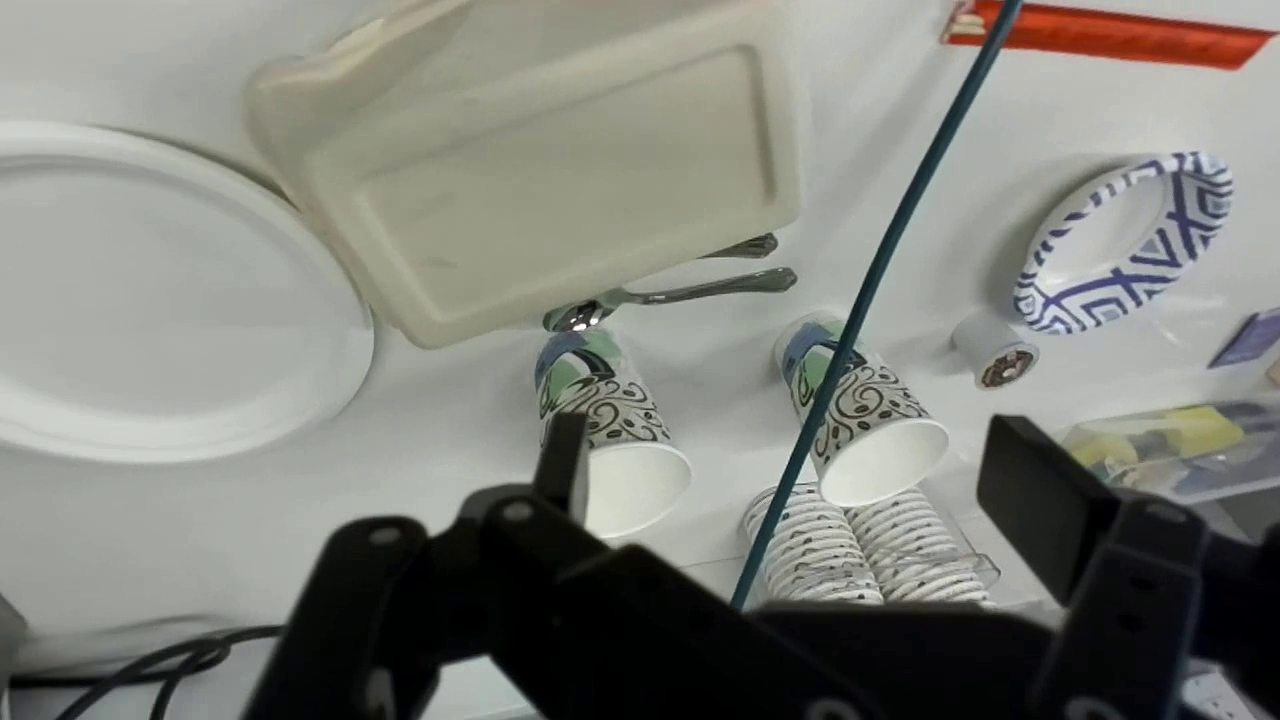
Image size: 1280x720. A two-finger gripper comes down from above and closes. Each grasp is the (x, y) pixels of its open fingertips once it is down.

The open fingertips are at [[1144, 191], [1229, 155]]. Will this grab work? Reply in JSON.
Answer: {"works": true}

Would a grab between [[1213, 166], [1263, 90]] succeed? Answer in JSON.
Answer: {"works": false, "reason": "finger_hits_object"}

